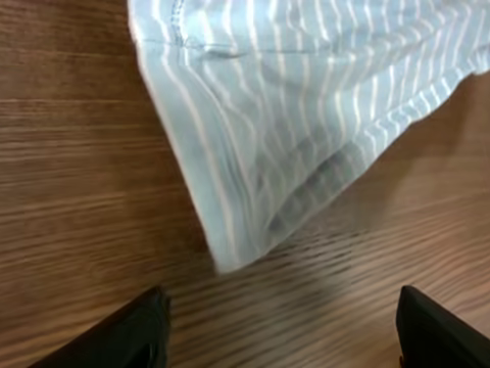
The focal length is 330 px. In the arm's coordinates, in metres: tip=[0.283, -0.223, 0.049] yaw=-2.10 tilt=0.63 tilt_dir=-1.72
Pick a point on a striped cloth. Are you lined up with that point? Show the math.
Striped cloth: at (291, 82)
Where the gripper would land, going straight down: (203, 233)
Error right in the picture: about 0.043 m
Error up in the picture: about 0.065 m
Picture right, in the arm's axes = (cos(yaw), sin(yaw)) = (cos(-2.10), sin(-2.10)) = (-0.505, -0.863)
Picture up, in the arm's axes = (-sin(yaw), cos(yaw)) = (0.863, -0.505)
Move = error right * picture right + error up * picture up = 0.043 * (-0.505, -0.863) + 0.065 * (0.863, -0.505) = (0.034, -0.070) m
Goal = tip + move = (0.283, -0.223) + (0.034, -0.070) = (0.317, -0.293) m
Distance to move = sqrt(0.034^2 + (-0.070)^2) = 0.078 m
Lined up (within 0.02 m)? 0.078 >= 0.02, so no
